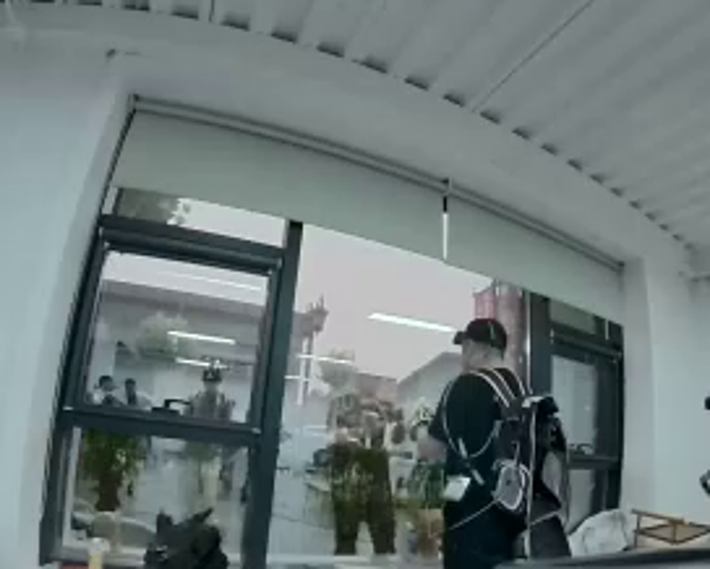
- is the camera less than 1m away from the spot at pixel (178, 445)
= No
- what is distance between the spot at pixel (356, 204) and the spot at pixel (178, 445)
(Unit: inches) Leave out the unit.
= 58.6
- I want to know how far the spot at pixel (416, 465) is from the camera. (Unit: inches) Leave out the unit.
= 75.7
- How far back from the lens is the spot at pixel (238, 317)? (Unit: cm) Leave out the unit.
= 177.6
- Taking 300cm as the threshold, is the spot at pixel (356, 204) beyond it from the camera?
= No
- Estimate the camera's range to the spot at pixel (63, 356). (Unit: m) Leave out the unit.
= 1.346
